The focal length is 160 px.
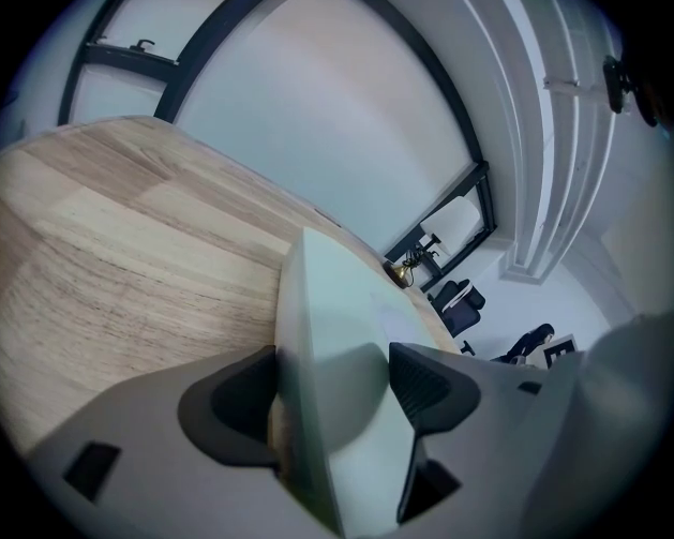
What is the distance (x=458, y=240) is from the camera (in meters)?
0.44

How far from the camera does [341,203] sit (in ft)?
2.92

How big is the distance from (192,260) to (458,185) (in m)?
1.42

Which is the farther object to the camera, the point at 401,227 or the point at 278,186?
the point at 401,227

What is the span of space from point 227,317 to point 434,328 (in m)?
0.64

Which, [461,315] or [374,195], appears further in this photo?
[461,315]

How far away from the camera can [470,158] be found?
2.729 feet

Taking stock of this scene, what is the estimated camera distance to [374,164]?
777mm

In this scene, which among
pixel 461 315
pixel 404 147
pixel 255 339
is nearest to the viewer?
pixel 255 339

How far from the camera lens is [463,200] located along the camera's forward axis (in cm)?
41.5

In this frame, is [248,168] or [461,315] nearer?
[248,168]

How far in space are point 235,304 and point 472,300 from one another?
1.88 meters

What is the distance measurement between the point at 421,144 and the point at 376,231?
0.63m

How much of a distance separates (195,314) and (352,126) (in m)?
0.91

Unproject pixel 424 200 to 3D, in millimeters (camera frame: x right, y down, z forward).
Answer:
(621, -485, 1015)

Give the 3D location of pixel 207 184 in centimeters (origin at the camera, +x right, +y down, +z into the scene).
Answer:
(-20.3, -13.3, 19.6)

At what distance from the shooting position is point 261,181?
35.6 centimetres

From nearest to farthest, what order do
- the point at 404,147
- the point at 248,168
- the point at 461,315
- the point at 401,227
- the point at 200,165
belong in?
the point at 200,165, the point at 248,168, the point at 404,147, the point at 401,227, the point at 461,315

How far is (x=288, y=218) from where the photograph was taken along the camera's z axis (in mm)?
315

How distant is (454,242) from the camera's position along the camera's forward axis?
1.461ft

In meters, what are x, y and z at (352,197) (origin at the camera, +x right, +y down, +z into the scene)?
(0.087, -0.414, 0.883)

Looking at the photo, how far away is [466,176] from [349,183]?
0.90 m

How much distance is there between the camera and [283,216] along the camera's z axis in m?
0.30
